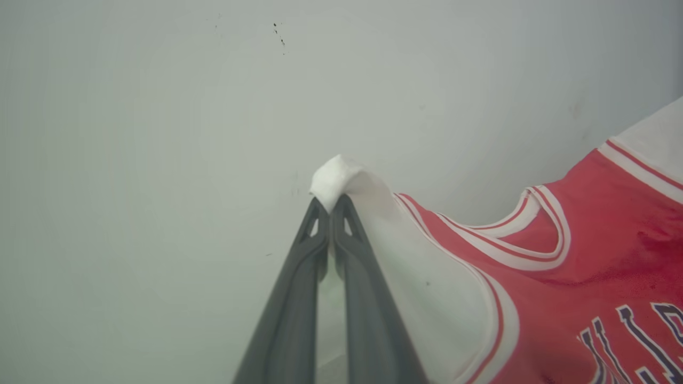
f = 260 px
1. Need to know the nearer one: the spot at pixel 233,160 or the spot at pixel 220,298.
The spot at pixel 233,160
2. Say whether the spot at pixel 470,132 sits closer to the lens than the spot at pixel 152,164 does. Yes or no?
No
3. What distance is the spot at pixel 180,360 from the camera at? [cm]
57.3 cm
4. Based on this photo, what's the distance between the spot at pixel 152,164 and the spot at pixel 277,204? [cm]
22.4 cm
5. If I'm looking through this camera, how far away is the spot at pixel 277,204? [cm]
50.8 cm
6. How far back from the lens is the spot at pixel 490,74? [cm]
50.6 cm
